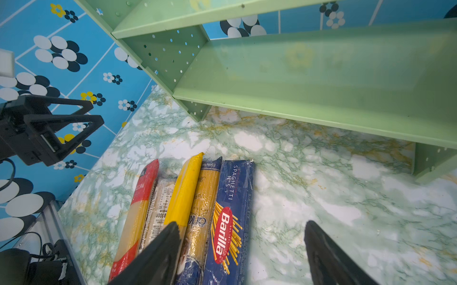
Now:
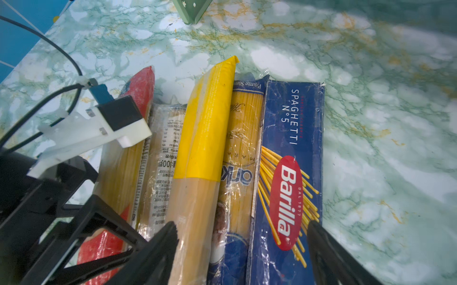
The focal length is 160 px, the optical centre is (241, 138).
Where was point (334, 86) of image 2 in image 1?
[282, 152]
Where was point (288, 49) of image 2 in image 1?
[255, 131]
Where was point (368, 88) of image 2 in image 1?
[303, 152]
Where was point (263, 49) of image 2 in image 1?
[241, 133]
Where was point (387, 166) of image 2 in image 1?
[316, 204]
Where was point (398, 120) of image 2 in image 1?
[321, 171]
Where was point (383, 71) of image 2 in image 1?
[311, 140]
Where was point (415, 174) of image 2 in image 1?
[333, 208]
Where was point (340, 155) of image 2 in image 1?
[287, 198]
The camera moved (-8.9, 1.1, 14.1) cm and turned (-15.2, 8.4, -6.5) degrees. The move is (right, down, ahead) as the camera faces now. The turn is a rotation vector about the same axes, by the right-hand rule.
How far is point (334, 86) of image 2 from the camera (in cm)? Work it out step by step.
Same point in image 1: (282, 152)
Lens distortion: small
Without the rotation = (282, 152) rotated by (15.2, -8.4, 6.5) degrees = (259, 113)
Disparity in x = 259 - 334 = -75 px
Pixels from centre = 259 - 241 = 18 px
Depth = (focal length * move right - pixels from centre * move ahead) / disparity = (160 * (-8.9) - 18 * 14.1) / (-75) = (-1424 - 253.8) / (-75) = -1677.8 / (-75) = 22.4 cm
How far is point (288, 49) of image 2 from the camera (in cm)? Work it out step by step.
Same point in image 1: (255, 131)
Lens distortion: small, but non-square pixels can throw off triangulation
Estimated depth: about 25.4 cm
